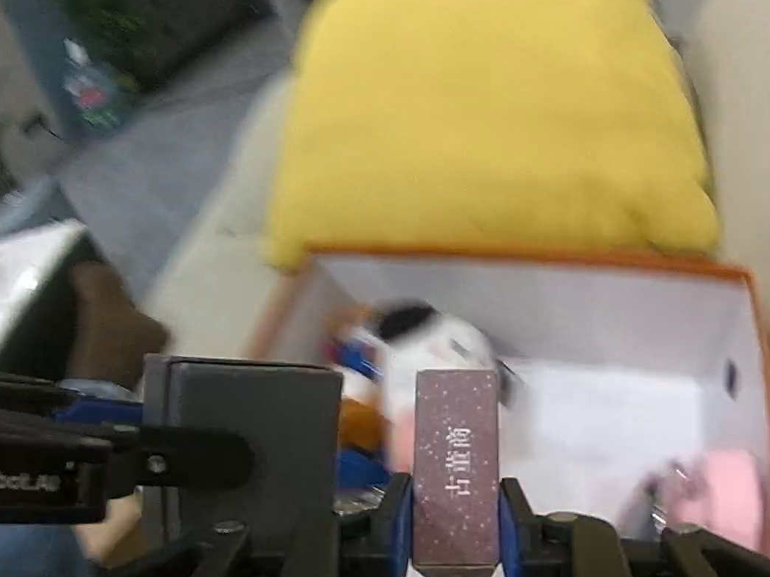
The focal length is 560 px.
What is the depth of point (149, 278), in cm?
135.0
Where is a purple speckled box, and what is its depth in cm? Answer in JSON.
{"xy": [456, 475], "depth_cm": 13.4}
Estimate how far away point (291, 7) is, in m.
2.942
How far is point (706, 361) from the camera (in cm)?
36.1
